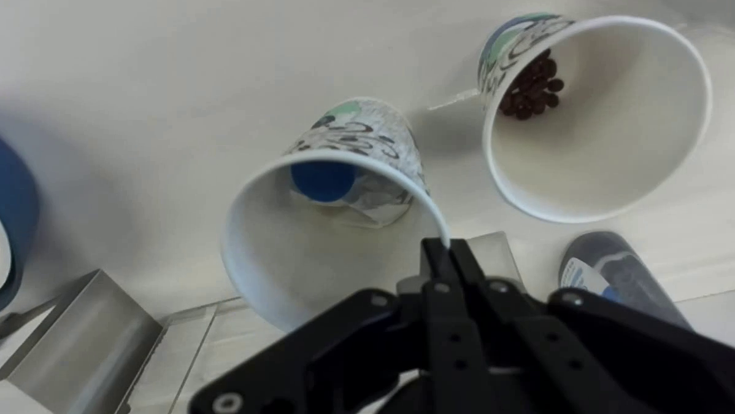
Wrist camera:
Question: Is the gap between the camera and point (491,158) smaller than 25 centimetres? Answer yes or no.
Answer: Yes

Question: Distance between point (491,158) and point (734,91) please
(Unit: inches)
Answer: Roughly 8.0 inches in a straight line.

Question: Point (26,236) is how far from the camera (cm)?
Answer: It's 32.2 centimetres away.

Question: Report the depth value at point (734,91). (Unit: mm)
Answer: That's 284 millimetres.

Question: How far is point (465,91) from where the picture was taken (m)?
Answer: Point (465,91) sits about 0.293 metres away.

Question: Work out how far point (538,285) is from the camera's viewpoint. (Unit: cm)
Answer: Close to 37.6 centimetres.

